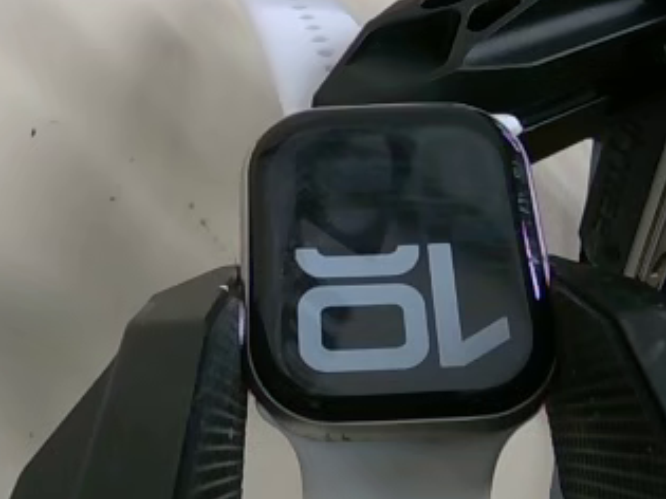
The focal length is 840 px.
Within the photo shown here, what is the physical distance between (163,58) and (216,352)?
152 millimetres

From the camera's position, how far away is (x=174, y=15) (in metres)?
0.226

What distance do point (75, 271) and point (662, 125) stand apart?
0.120m

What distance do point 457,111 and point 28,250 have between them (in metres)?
0.103

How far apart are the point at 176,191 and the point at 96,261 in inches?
1.28

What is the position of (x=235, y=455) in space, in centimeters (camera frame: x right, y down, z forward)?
(-1.1, 2.2, 9.1)

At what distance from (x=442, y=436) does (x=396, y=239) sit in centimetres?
2.2

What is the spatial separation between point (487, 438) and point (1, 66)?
0.139m

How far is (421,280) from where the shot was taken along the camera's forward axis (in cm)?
9.2

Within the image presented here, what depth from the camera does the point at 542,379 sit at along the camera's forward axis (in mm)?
89

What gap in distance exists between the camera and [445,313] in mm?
90

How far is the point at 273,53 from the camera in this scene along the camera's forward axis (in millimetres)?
160

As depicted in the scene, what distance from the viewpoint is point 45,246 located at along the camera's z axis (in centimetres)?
17.0

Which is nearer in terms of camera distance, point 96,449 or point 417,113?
point 96,449

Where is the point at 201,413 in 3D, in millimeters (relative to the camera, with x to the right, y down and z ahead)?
(-11, 14, 72)

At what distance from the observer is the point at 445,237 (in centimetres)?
9.4

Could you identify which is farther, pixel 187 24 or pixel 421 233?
pixel 187 24

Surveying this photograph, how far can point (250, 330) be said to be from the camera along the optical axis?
91mm

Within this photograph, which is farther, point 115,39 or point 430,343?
point 115,39

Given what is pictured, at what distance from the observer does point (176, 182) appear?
0.667 feet

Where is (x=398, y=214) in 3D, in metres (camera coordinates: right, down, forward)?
(0.007, -0.004, 0.095)

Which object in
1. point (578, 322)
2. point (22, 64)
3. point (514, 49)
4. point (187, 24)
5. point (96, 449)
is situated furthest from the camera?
point (187, 24)

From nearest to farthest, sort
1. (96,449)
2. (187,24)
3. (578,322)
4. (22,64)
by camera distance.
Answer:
(96,449) → (578,322) → (22,64) → (187,24)
